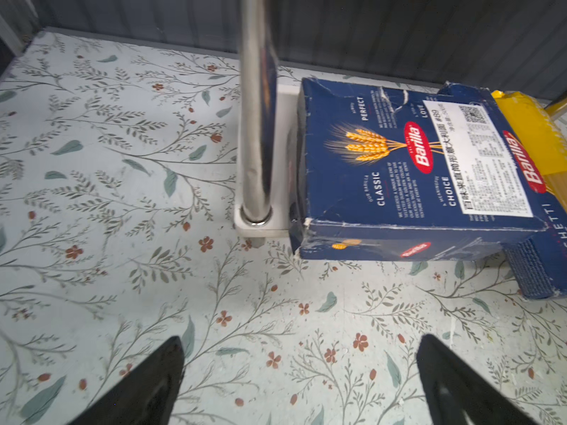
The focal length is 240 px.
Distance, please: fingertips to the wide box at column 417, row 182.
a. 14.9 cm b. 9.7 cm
a
